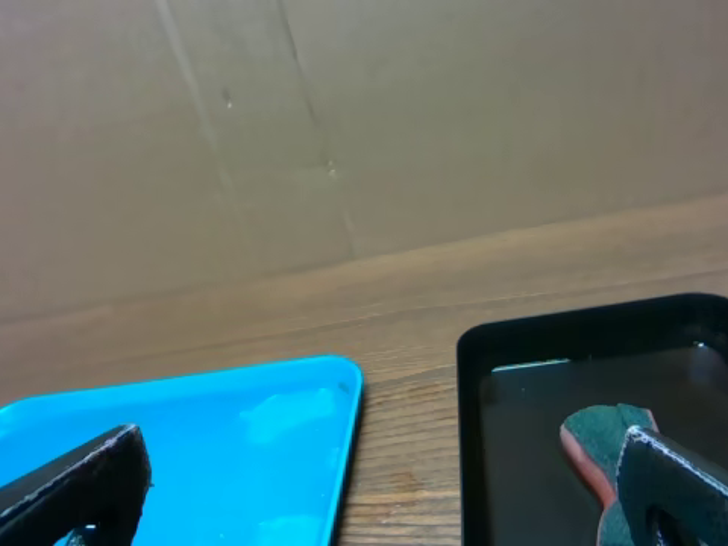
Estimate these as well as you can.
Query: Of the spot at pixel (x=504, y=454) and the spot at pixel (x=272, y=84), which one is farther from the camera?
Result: The spot at pixel (x=272, y=84)
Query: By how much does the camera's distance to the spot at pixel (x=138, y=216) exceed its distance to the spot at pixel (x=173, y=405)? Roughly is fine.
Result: About 22 cm
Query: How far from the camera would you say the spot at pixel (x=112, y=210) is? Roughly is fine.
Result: About 69 cm
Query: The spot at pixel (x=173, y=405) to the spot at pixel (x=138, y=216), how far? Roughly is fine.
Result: About 33 cm
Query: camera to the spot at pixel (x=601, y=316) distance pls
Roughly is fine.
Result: About 35 cm
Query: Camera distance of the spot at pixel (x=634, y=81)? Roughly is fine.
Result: About 51 cm
